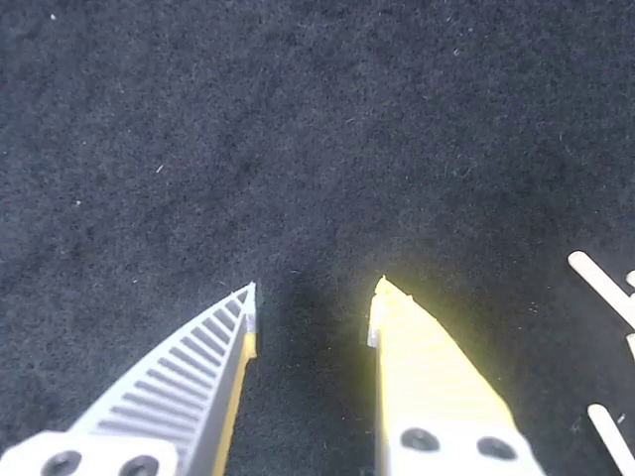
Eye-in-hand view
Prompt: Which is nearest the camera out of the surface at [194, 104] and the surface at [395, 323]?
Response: surface at [395, 323]

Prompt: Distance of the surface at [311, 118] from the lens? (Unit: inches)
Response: 5.7

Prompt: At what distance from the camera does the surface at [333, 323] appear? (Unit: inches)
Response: 5.7

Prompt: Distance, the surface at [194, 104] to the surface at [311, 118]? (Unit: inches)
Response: 1.4

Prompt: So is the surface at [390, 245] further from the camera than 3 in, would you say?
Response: yes

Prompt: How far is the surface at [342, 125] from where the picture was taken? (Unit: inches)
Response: 5.7

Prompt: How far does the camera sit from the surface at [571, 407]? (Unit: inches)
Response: 6.0

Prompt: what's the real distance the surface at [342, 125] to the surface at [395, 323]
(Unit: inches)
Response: 2.7

